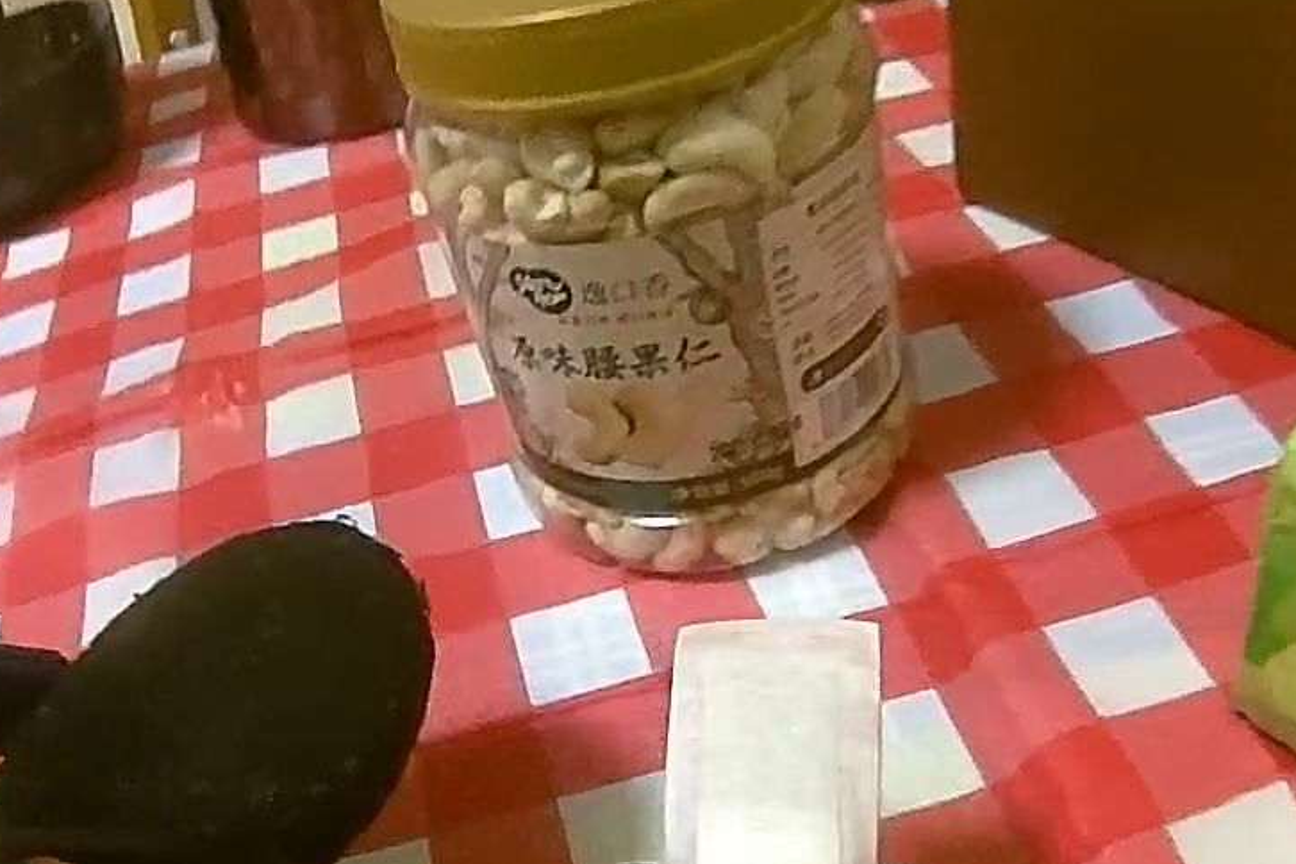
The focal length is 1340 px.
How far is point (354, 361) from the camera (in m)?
0.375
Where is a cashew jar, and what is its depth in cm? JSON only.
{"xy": [639, 52], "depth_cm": 21.8}
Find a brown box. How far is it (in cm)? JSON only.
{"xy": [1273, 36], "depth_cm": 28.2}
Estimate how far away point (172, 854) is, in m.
0.158
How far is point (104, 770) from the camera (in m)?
0.174
